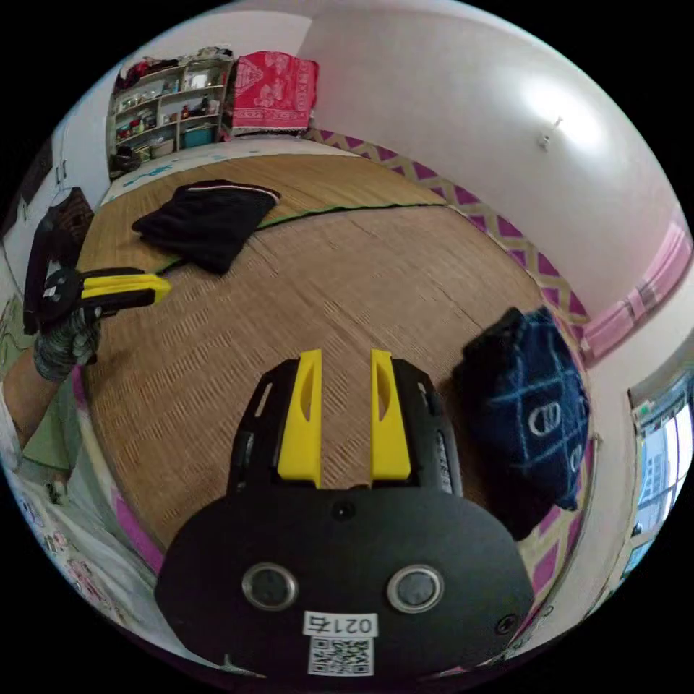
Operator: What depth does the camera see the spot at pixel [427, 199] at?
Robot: 98.5 centimeters
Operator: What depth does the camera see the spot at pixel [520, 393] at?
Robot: 23.5 centimeters
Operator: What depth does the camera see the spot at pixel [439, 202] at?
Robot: 106.5 centimeters
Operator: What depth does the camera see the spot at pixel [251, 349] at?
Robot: 27.9 centimeters
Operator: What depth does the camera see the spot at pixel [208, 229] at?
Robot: 31.6 centimeters
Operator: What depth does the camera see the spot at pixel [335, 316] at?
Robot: 35.0 centimeters
